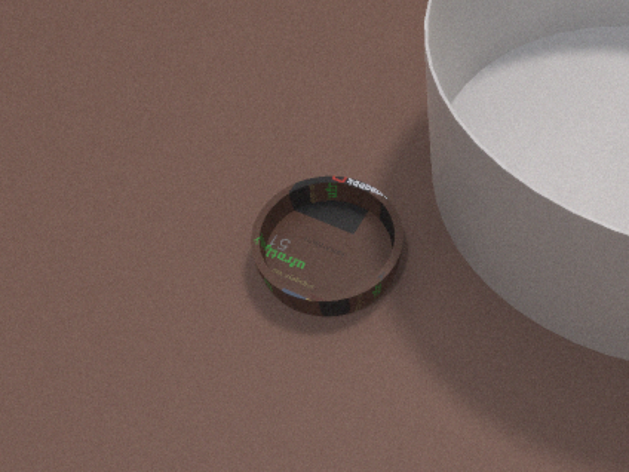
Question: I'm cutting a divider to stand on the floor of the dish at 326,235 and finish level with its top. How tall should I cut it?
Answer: 11 mm

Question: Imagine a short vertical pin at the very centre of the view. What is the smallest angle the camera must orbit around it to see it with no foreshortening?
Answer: 54 degrees

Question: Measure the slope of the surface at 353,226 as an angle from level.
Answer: 0 degrees

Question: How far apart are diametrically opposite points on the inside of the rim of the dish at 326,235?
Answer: 51 mm

